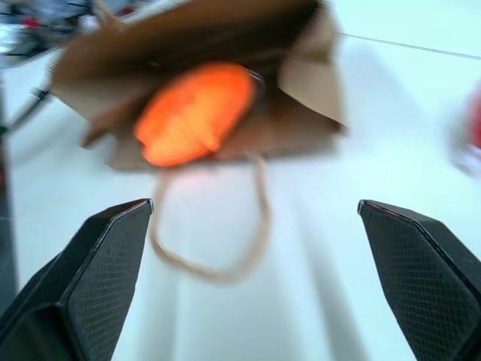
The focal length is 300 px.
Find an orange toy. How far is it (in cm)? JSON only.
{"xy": [195, 113], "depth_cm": 23.1}
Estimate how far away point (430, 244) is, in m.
0.066
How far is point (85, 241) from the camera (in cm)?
6.6
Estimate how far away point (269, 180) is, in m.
0.210
